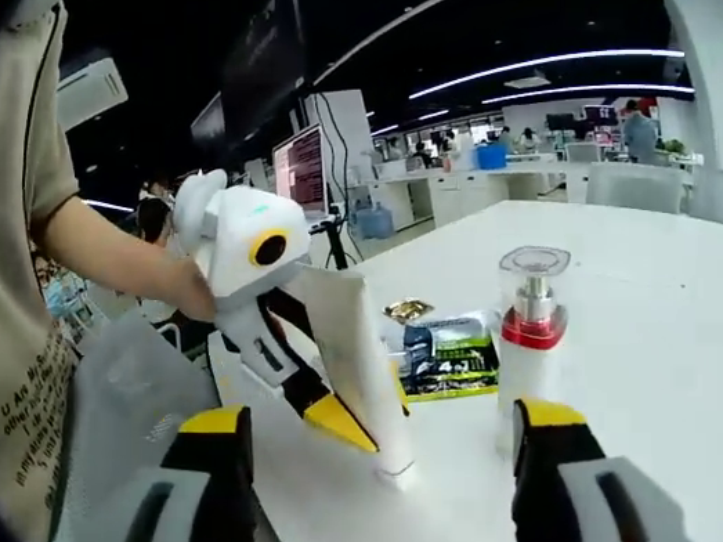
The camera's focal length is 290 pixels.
What's the camera's distance to the bottle at column 531, row 347 in inches? Format: JSON
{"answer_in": 5.5}
Order the point at column 209, row 400 and the point at column 238, row 220 by distance to the camera: which is closest? Format: JSON
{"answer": "point at column 238, row 220"}
Tell me the depth offset from the point at column 192, row 242 to the point at column 563, row 109. (in inches) Format: JSON
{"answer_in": 137.2}
